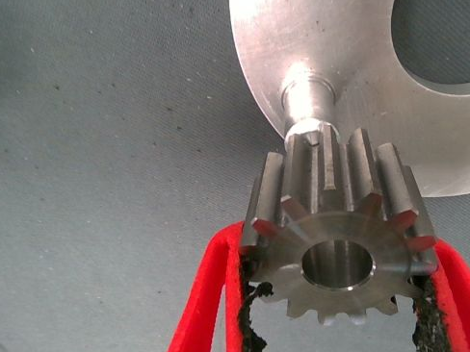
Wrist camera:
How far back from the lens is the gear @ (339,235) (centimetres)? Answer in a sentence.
I'd estimate 7.4 cm.
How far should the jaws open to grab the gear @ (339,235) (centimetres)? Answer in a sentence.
My estimate is 3.8 cm.
